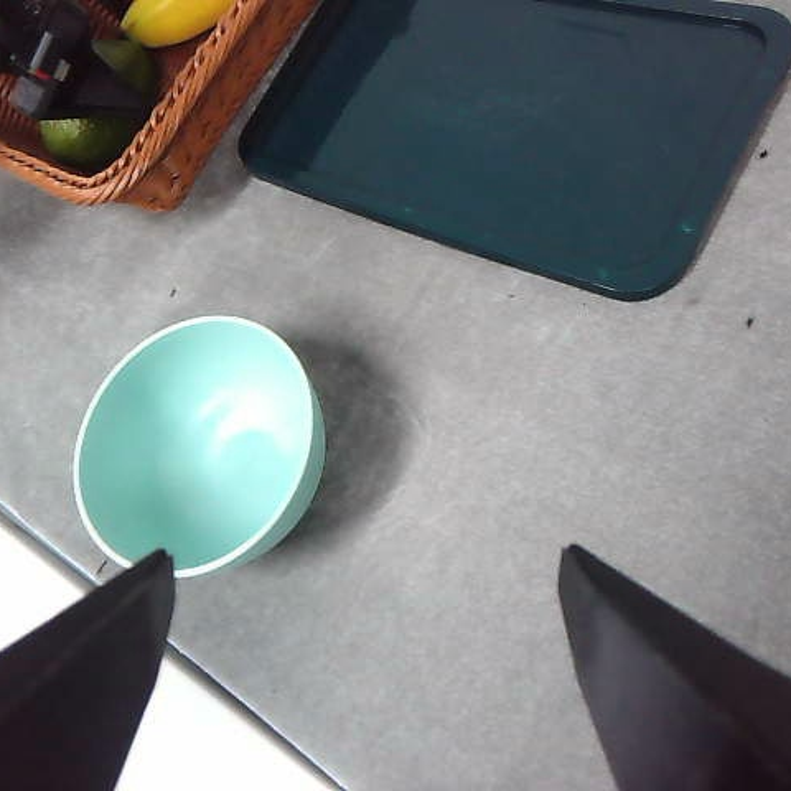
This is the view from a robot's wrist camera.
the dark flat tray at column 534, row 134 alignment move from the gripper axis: 3.4 in to the right, 2.3 in up
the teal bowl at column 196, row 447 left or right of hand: left
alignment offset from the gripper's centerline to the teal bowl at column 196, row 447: 3.4 in to the left, 3.6 in down
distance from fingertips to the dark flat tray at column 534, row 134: 12.5 in
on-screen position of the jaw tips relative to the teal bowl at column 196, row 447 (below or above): below
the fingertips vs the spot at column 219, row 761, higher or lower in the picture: higher
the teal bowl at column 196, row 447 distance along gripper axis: 9.6 in
